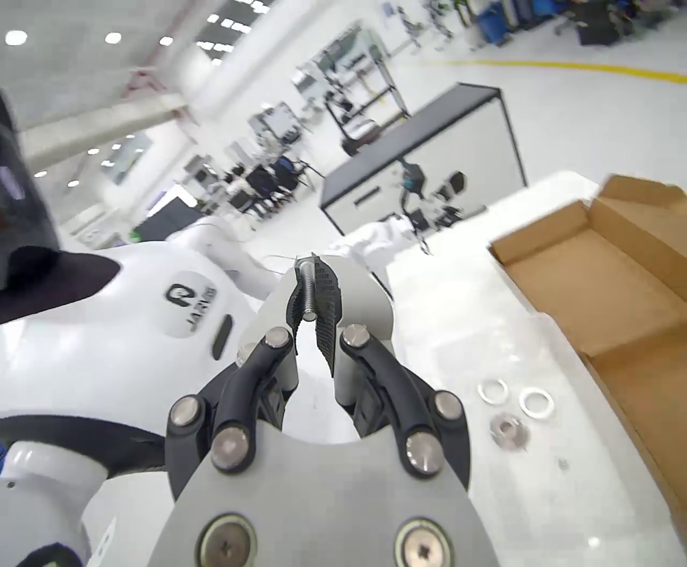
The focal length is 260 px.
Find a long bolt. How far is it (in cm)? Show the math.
Position in the image: (306, 266)
Endpoints: (305, 258), (311, 321)
Apparent span = √((311 - 305)² + (321 - 258)²) = 63 px
Real span ≈ 3.1 cm
Depth = focal length · real span / apparent span = 260 · 3.1 / 63 = 12.8 cm
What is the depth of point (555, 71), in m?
2.31
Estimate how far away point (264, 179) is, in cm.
375.9
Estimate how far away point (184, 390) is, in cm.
27.2
